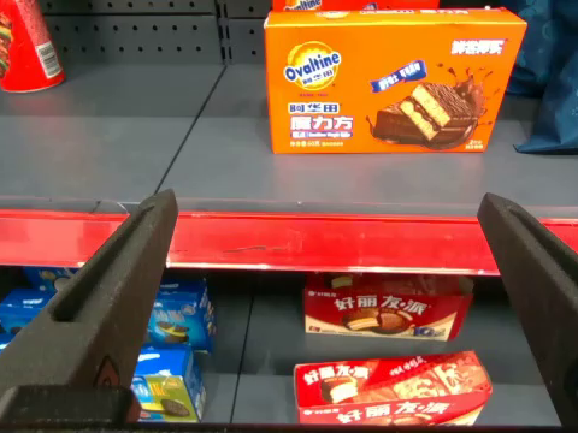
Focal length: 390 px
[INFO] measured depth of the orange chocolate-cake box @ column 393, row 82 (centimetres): 28
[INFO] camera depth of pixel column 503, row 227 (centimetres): 11
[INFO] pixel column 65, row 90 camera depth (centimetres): 43
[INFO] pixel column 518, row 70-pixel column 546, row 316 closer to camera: pixel column 546, row 316
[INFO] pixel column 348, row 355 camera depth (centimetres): 62
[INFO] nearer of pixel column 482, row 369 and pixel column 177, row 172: pixel column 177, row 172
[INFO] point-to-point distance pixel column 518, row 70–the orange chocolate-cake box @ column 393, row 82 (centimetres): 19
